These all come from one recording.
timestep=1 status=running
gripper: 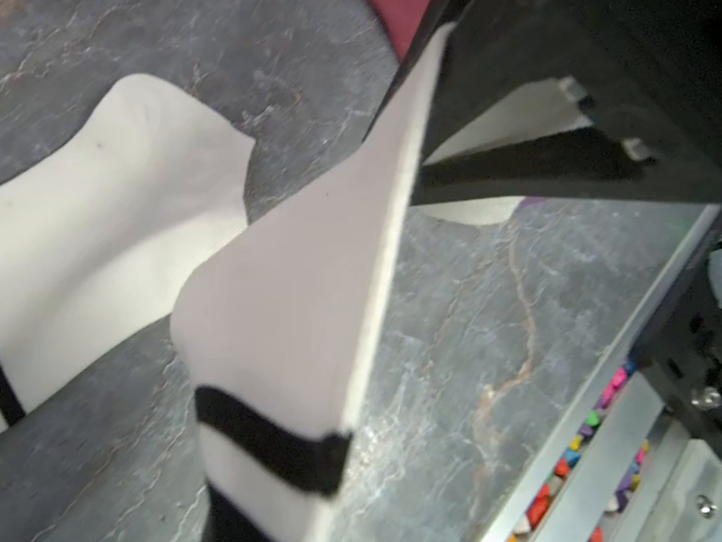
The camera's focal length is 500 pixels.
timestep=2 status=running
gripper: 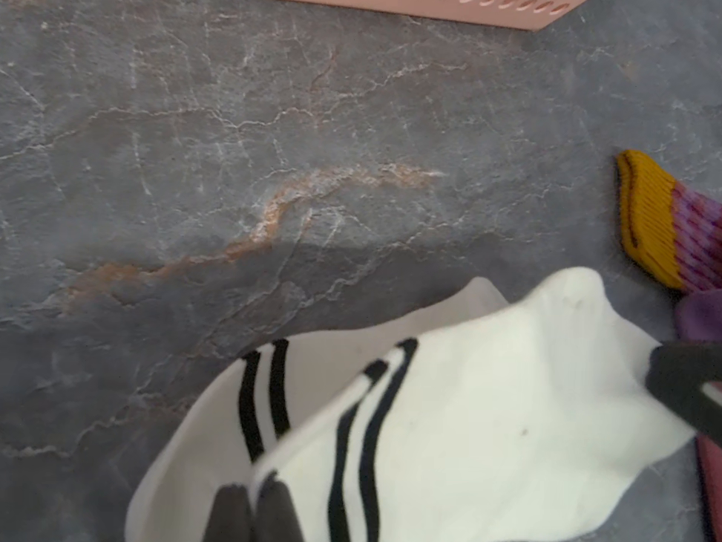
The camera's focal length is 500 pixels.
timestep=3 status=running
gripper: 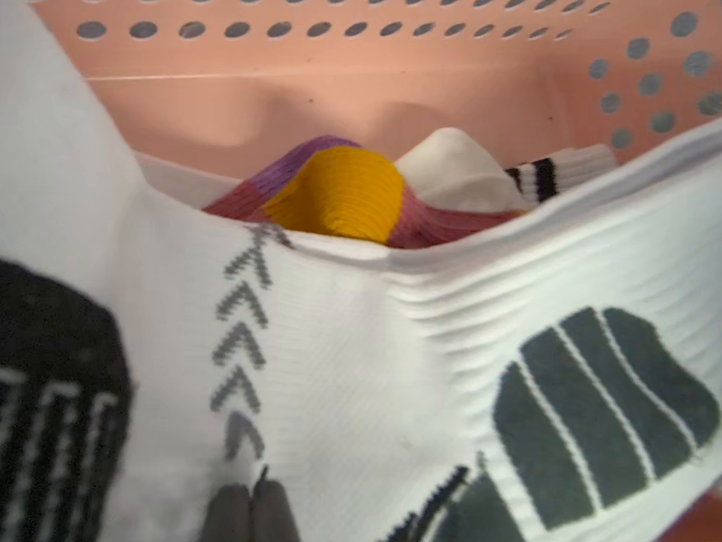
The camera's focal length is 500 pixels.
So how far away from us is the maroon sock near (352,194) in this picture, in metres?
0.137 m
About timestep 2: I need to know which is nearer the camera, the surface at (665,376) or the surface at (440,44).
The surface at (665,376)
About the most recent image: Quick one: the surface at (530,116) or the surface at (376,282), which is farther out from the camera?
The surface at (530,116)
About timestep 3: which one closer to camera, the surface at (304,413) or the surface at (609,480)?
The surface at (304,413)
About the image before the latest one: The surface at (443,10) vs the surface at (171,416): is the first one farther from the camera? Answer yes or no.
Yes
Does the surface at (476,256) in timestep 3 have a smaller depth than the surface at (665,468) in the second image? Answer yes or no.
Yes
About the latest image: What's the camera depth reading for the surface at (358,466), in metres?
0.111 m
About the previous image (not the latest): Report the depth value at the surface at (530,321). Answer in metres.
0.177 m
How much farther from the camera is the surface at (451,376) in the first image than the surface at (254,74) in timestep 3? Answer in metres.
0.080 m
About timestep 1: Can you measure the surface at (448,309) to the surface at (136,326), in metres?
0.148 m
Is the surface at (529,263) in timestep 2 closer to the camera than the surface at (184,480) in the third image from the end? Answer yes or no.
No
